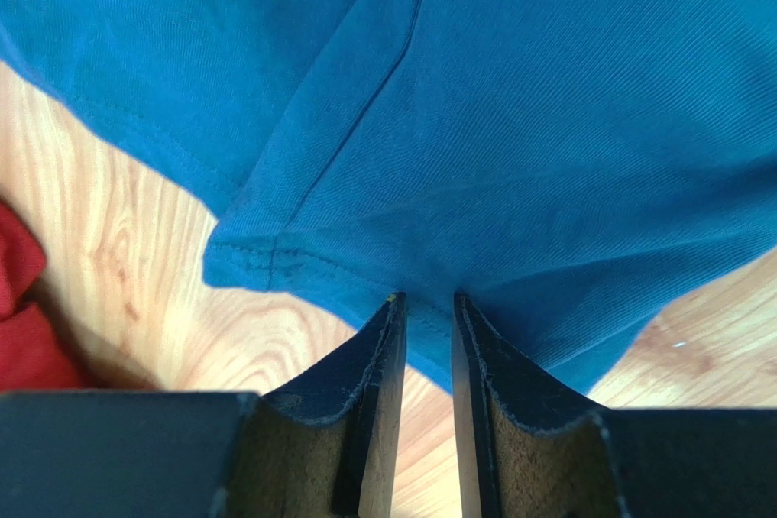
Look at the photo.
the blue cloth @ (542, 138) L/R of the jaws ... right
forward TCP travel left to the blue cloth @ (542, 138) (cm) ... 1.2
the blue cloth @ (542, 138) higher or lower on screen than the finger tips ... higher
